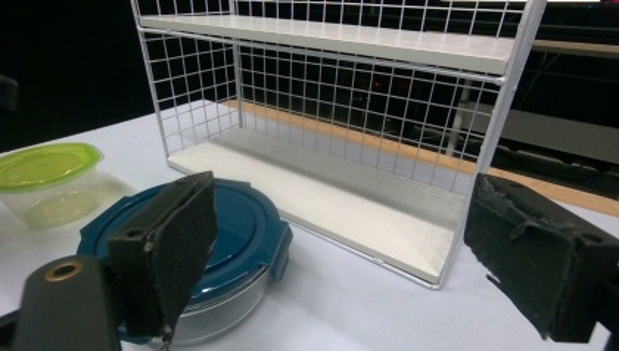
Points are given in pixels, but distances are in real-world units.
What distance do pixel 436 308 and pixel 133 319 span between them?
0.265 meters

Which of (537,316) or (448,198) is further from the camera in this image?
(448,198)

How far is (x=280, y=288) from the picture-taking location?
28.5cm

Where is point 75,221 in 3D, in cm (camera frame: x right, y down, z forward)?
(-26.1, 5.2, 35.5)

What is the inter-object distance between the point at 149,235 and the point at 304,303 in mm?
232

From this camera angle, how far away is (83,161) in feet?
1.173

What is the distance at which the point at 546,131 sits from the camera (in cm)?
138.2

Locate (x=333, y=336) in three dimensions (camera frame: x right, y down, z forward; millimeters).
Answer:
(19, 125, 247)

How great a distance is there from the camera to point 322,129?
613 millimetres

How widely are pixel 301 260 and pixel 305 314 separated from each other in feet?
0.204

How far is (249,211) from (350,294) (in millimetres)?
114

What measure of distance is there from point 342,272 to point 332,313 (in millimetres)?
47

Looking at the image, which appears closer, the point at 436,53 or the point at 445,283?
the point at 436,53

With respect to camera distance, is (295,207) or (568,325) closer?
(568,325)

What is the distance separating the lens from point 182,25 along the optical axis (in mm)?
340

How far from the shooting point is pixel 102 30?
37.06 inches

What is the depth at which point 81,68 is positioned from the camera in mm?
917

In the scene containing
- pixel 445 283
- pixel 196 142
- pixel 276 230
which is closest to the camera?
pixel 276 230

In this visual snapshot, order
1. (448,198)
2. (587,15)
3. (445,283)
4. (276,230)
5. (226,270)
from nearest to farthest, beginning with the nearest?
(226,270) < (276,230) < (445,283) < (448,198) < (587,15)

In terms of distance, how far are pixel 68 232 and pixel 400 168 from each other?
424mm

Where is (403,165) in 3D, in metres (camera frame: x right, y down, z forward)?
(0.143, -0.015, 0.490)

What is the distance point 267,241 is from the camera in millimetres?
237

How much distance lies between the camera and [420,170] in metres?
0.476
